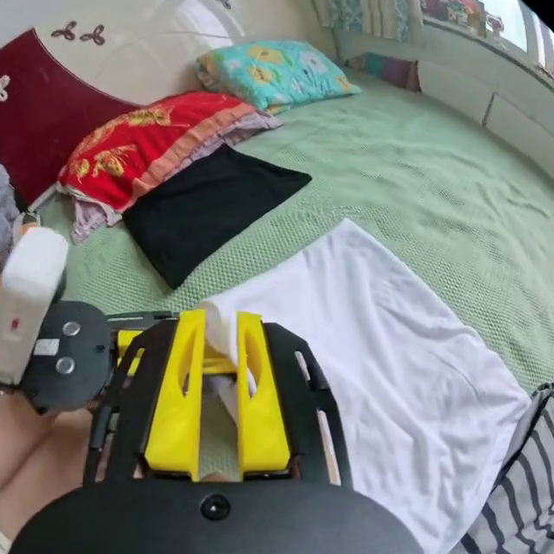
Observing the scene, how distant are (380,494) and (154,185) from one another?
66.5 cm

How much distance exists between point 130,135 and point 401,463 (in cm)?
79.3

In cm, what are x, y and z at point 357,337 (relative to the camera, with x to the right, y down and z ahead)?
(9.7, 6.7, 27.7)

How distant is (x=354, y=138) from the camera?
58.1 cm

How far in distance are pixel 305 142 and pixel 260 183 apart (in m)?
0.224

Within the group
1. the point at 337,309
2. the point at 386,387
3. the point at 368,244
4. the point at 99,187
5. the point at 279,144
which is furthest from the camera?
the point at 279,144

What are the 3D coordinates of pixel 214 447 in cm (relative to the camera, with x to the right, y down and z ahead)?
(-6.3, 18.8, 21.9)

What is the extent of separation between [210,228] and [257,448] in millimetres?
370

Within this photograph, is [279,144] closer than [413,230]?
No

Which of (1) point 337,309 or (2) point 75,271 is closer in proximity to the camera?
(1) point 337,309

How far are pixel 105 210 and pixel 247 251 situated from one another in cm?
37.1

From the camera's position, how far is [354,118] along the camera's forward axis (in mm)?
672

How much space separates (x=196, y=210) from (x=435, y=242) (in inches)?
15.92

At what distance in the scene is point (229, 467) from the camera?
0.205 metres

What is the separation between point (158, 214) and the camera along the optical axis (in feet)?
1.380

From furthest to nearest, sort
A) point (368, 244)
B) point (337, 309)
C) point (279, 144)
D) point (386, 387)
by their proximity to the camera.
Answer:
point (279, 144)
point (368, 244)
point (337, 309)
point (386, 387)

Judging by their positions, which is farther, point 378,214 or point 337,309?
point 378,214

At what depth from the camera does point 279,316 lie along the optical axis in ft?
0.929

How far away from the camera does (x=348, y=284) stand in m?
0.311

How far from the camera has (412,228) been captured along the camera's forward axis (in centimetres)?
37.8

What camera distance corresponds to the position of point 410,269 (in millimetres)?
327

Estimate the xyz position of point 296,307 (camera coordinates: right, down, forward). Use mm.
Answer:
(24, 36, 295)

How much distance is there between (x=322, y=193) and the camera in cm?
43.6
